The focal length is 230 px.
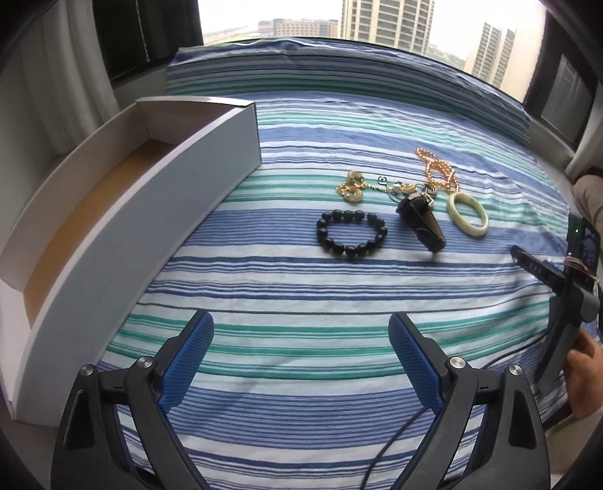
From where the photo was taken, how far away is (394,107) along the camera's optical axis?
0.459 meters

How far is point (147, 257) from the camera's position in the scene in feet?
0.678

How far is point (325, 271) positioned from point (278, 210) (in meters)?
0.097

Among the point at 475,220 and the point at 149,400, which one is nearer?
the point at 149,400

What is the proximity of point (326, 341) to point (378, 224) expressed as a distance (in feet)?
0.476

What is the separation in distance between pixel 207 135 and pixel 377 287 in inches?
9.29

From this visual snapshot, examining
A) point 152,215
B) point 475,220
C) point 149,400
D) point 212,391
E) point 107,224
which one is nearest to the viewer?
point 149,400

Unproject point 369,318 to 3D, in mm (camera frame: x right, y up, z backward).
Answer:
(68, -66, -210)

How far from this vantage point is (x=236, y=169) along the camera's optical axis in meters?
0.281

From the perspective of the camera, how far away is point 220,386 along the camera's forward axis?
17.3 centimetres

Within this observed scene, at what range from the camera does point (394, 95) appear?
0.488m

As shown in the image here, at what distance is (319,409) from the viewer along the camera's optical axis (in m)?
0.166

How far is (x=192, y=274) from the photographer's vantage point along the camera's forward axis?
0.762ft

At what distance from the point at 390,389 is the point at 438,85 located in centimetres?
71.3

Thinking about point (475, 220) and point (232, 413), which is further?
point (475, 220)

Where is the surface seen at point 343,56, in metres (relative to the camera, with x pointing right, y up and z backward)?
(0.110, 0.488, -0.428)

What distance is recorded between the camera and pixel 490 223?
27.8 cm

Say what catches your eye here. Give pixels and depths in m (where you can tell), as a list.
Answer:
- striped cloth [302,287]: 0.227 m
- box [151,211]: 0.189 m
- black bead bracelet [351,234]
